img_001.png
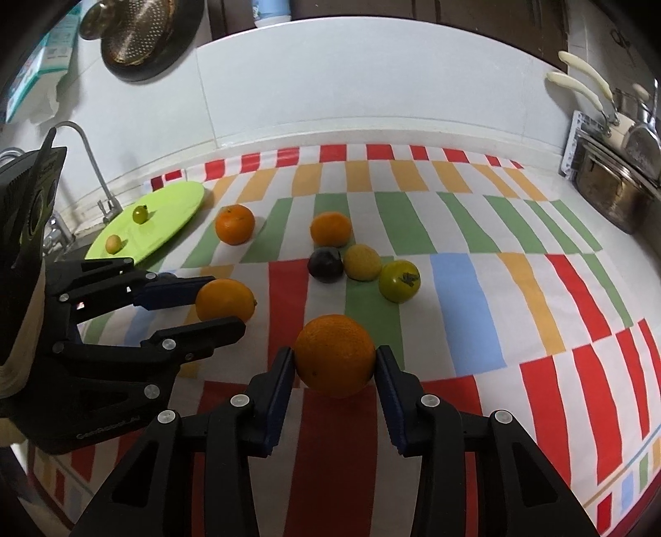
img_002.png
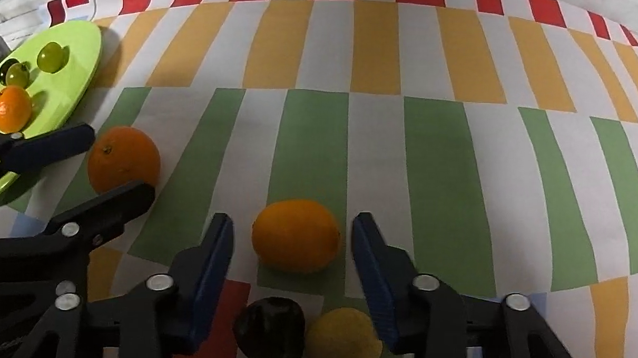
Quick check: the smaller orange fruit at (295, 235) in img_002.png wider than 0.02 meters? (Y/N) Y
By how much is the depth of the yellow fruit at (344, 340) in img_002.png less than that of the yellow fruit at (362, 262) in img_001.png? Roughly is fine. 0.09 meters
